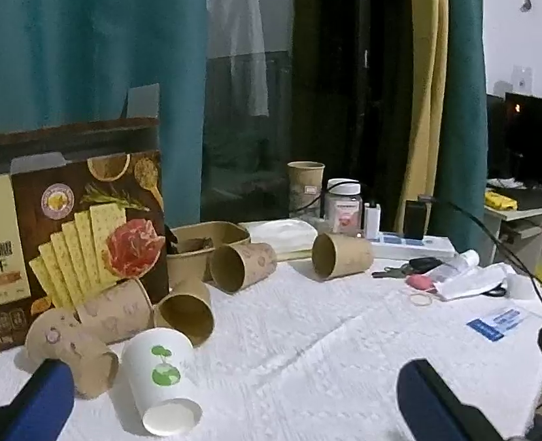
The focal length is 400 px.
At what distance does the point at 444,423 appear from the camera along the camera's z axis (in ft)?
0.26

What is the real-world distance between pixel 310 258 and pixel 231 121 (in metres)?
1.00

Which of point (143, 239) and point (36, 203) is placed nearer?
point (36, 203)

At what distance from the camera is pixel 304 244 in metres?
0.71

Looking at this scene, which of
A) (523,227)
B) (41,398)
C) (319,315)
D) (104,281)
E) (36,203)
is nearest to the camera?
(41,398)

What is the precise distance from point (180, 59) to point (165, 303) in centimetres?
36.5

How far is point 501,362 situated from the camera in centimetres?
42.3

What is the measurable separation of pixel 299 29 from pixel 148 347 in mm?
1295

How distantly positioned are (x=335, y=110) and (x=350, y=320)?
96.7 cm

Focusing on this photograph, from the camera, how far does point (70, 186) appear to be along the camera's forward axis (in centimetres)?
43.2

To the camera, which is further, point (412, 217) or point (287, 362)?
point (412, 217)

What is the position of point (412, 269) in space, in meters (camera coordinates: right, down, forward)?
(0.247, 0.082, 0.663)

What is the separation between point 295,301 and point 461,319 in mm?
248

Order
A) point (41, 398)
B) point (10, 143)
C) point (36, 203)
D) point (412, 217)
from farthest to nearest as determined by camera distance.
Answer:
point (412, 217) → point (36, 203) → point (10, 143) → point (41, 398)

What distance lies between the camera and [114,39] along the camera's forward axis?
527 mm

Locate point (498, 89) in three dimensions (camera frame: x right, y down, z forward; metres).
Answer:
(1.281, -0.740, 1.907)

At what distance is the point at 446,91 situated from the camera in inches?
44.07

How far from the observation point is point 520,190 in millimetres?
1496

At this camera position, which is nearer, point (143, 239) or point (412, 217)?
point (143, 239)

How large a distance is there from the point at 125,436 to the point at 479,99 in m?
1.23

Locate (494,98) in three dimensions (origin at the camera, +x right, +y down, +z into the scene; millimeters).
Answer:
(1033, -569, 1583)

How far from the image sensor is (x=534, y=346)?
1.470 feet

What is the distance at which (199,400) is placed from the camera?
31.7 cm
